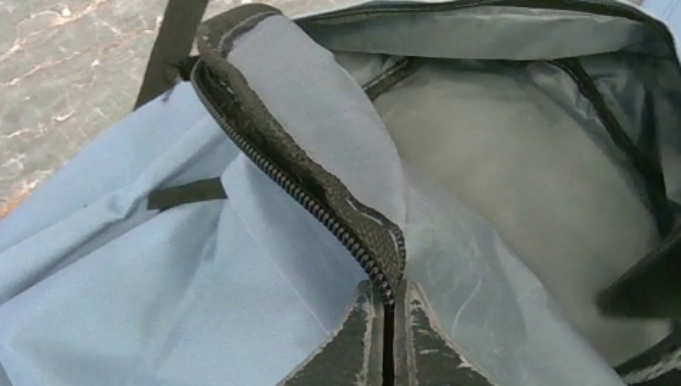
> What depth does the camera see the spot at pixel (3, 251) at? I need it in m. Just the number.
0.330
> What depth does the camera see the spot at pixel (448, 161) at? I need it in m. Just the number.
0.372
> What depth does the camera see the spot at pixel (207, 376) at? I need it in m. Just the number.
0.309
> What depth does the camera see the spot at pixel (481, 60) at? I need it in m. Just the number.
0.394
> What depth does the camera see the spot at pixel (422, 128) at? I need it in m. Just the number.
0.380
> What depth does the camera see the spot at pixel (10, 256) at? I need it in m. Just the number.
0.324
